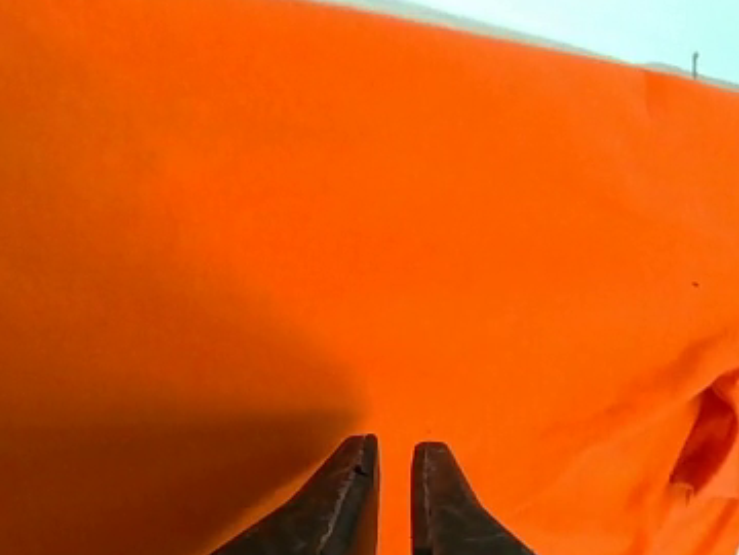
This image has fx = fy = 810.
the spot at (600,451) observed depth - 25.0 centimetres
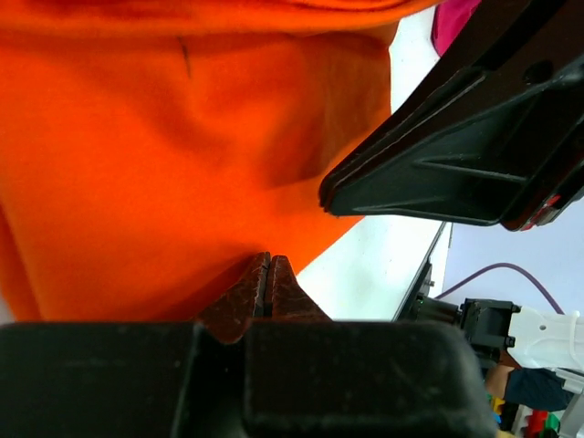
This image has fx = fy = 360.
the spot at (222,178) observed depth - 12.5 centimetres
